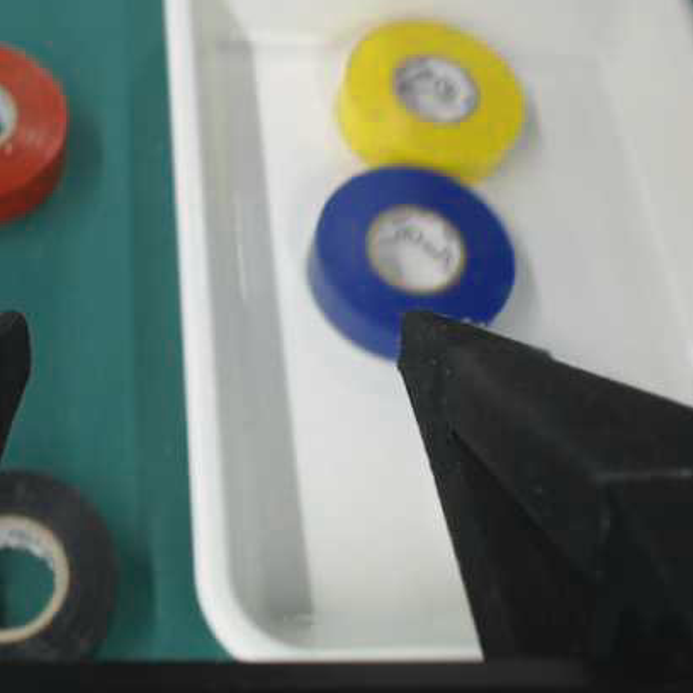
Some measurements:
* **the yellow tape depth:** 44.7 centimeters
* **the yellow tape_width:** 7.1 centimeters
